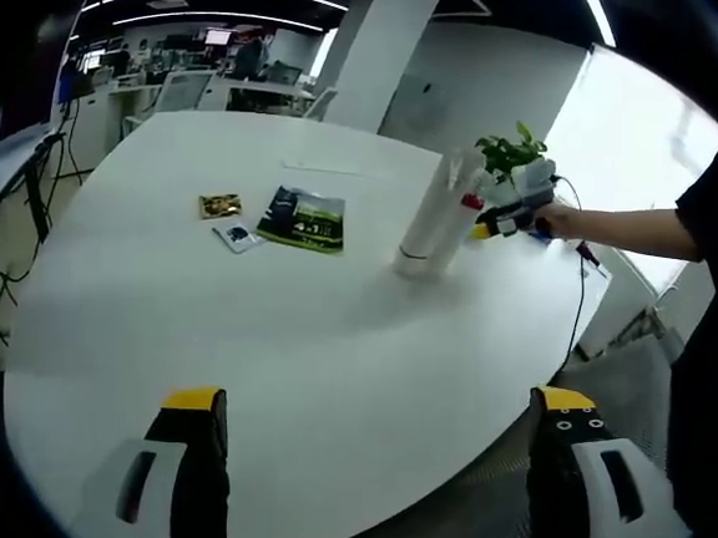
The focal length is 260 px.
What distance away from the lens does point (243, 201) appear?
0.366 meters

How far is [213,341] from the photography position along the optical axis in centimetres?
19.5

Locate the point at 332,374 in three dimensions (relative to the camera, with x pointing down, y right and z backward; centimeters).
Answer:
(8.9, -2.4, -21.2)

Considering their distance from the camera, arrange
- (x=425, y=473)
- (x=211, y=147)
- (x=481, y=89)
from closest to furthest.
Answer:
(x=425, y=473) < (x=211, y=147) < (x=481, y=89)

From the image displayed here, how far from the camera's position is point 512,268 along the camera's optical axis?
50.5 centimetres

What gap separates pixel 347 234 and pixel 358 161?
0.394 m

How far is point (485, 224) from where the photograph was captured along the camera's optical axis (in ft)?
1.404

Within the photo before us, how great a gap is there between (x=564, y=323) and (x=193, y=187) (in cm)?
72.8

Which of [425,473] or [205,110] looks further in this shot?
[205,110]

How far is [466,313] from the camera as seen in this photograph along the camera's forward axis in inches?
13.12

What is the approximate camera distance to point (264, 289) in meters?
0.259

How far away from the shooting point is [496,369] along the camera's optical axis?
26.9cm

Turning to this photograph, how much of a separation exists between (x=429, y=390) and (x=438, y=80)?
3.695 m

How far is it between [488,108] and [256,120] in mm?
2626

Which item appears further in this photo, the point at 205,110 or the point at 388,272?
the point at 205,110

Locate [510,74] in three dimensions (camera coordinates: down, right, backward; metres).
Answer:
(-2.150, 1.583, -1.918)

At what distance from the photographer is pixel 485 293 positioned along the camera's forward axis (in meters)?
0.387

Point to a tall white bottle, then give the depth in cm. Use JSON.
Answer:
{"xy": [428, 223], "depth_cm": 30.4}
